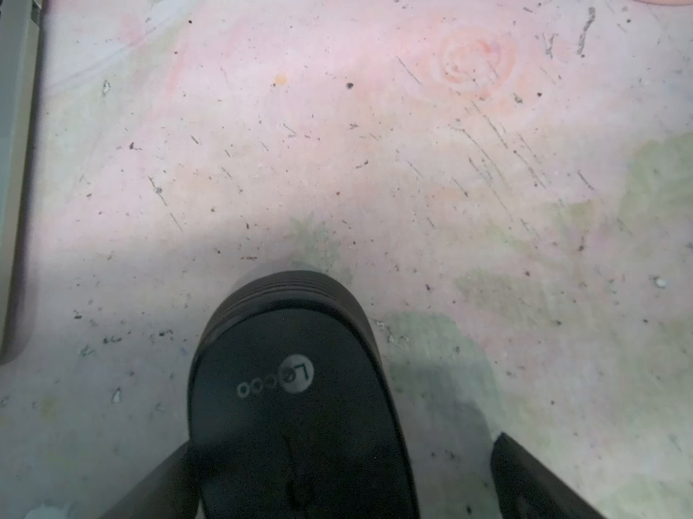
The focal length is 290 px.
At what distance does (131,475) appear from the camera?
0.299 ft

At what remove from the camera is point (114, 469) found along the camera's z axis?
0.092 m

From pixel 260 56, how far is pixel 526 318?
0.500ft

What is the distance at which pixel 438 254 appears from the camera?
11.0cm

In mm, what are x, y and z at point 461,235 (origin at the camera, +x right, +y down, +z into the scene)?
(44, -8, 112)

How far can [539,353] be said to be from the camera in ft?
0.326

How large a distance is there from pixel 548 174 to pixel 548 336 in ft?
0.197

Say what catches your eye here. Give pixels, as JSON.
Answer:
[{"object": "mouse", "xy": [299, 404]}]

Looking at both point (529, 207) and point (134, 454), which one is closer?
point (134, 454)

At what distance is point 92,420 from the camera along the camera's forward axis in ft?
0.316

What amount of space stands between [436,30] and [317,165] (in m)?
0.083

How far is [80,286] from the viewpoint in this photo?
110 millimetres

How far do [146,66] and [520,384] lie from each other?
198 millimetres

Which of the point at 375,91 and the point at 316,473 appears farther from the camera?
the point at 375,91

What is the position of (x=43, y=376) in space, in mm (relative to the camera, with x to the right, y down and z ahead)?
(-107, 39, 100)

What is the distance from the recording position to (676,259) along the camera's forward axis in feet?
0.352

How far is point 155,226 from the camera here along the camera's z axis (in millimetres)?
116

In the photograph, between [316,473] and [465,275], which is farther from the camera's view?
[465,275]
